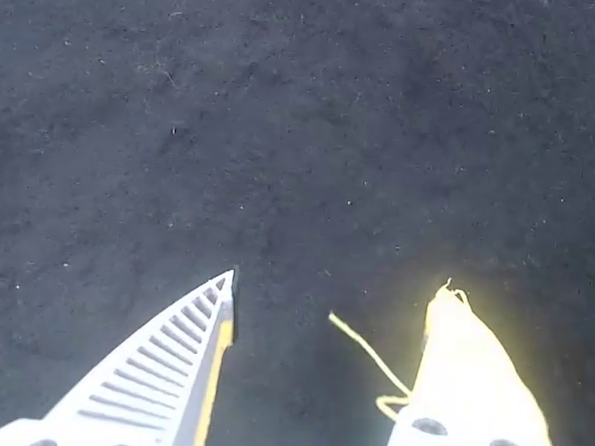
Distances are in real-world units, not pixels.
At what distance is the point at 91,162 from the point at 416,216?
0.476ft

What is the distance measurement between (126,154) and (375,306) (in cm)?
12.7

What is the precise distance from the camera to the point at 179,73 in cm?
20.9

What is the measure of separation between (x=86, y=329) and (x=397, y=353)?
0.129 meters

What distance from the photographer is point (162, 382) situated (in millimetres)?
88

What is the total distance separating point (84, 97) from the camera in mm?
206

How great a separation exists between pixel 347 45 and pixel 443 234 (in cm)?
9.7

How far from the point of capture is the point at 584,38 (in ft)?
0.710

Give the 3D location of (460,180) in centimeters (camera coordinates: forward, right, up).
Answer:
(20.3, 7.1, 1.9)

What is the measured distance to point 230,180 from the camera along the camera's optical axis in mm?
201

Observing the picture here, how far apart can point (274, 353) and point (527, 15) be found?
0.636 ft

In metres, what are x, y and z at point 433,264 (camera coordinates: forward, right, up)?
(0.197, 0.058, -0.018)

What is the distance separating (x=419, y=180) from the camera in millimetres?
203

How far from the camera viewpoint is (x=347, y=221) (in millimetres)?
199

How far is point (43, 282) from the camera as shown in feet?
0.627

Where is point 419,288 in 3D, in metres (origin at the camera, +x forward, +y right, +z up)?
(0.195, 0.052, -0.028)

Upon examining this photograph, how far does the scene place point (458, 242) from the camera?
0.653 ft

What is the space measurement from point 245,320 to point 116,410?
0.362 ft
